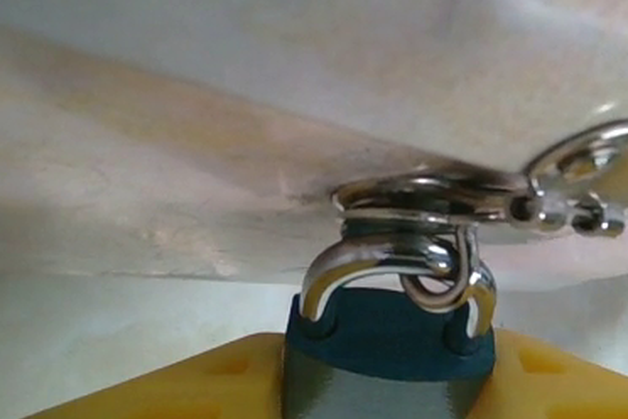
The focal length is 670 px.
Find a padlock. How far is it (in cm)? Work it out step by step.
Position in the image: (387, 375)
Opposite edges: (284, 357), (481, 385)
Apparent size = sqrt((481 - 284)**2 + (385 - 357)**2) = 199 px
Real size ~ 2.4 cm
Distance = focal length * real size / apparent size = 670 * 2.4 / 199 = 8.1 cm
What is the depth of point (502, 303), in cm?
21.1
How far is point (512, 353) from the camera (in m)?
0.083
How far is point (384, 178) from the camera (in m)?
0.069
